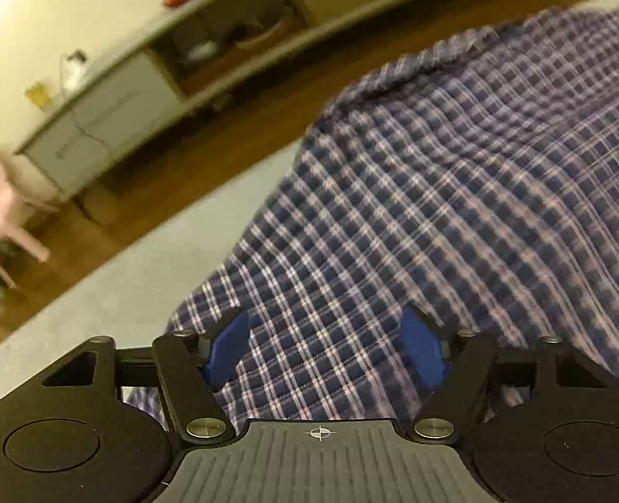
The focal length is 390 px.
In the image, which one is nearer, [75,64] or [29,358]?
[29,358]

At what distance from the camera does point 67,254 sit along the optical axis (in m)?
1.437

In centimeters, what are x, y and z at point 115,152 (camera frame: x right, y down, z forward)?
(-72.0, -35.7, 127.7)

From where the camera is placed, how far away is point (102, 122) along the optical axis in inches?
46.34

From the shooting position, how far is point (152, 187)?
1380 mm

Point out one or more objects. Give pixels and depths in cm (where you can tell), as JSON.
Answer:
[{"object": "long sideboard", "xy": [223, 53], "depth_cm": 124.9}, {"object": "shirt", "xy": [498, 212]}, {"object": "bed", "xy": [151, 265]}]

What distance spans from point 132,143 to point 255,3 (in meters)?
0.679

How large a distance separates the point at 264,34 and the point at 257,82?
266 mm

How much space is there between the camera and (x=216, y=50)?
1235 mm

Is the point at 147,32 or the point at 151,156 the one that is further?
the point at 151,156

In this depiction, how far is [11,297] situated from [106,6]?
4.700ft

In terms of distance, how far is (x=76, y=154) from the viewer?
4.046 ft

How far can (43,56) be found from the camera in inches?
46.32

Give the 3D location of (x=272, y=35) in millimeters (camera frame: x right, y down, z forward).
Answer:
(-134, -743, 1195)

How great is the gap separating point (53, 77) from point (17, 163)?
0.498 meters

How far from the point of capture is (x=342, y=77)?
4.069 feet

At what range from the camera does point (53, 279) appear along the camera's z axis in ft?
4.580
